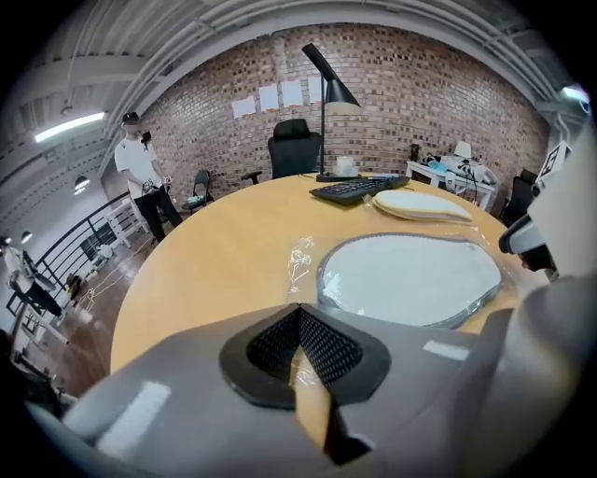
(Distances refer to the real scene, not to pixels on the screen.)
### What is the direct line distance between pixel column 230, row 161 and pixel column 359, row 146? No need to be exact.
about 66 in

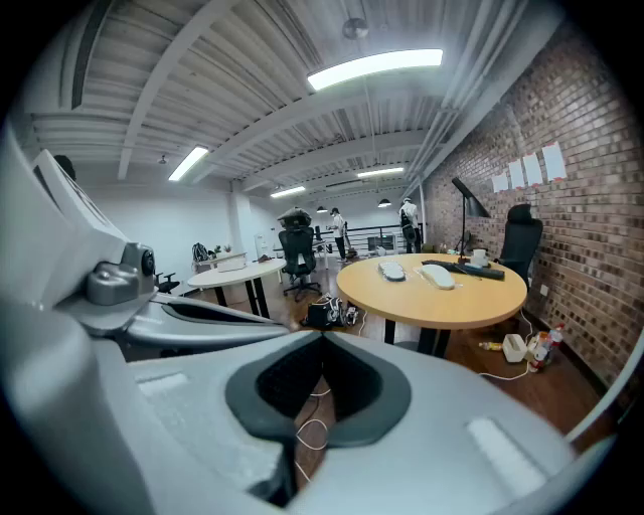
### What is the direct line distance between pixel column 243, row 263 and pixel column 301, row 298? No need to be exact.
about 48 in

